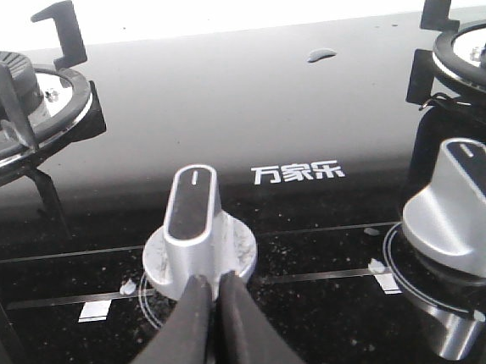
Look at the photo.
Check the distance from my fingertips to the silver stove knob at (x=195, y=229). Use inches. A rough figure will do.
1
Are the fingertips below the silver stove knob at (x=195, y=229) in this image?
yes
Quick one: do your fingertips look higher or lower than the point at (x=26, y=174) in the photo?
lower
